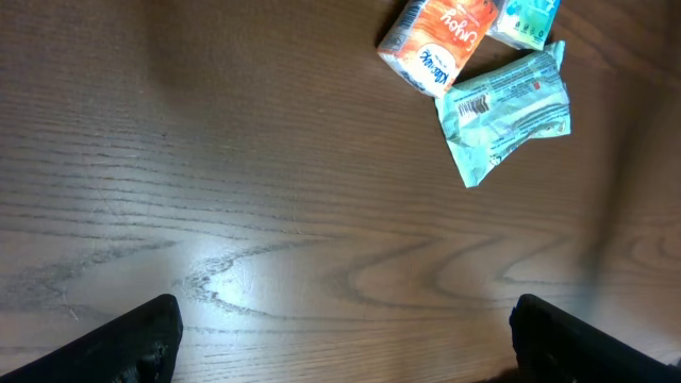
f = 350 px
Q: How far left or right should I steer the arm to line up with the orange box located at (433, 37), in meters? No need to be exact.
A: 0.06 m to the right
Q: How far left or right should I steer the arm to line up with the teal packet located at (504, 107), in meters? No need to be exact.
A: 0.12 m to the right
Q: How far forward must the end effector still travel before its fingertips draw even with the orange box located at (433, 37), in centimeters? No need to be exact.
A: 17 cm
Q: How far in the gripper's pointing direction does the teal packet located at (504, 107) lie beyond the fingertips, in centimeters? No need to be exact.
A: 19 cm
